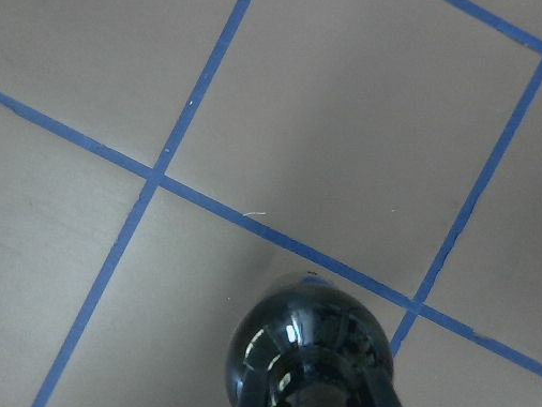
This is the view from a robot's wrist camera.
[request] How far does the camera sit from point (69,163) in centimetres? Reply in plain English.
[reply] About 40.2 centimeters.
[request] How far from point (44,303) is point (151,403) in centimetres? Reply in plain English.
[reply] About 12.0 centimeters, straight-line.
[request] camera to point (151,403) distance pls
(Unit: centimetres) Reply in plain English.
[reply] Depth: 40.8 centimeters.
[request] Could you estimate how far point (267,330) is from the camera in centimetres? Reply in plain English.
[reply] Maybe 19.5 centimeters.
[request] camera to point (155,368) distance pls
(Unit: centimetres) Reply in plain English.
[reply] I'd estimate 40.8 centimeters.
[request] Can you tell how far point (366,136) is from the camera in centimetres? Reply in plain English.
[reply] Point (366,136) sits about 40.8 centimeters away.
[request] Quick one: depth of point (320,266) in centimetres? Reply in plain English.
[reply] Somewhere near 40.9 centimeters.
